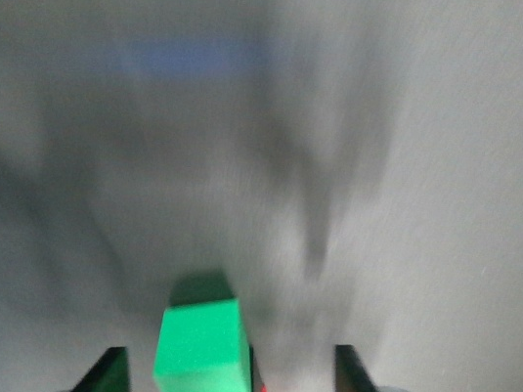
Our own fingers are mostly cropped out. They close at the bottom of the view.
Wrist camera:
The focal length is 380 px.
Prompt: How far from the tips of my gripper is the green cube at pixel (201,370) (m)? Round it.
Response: 0.03 meters.

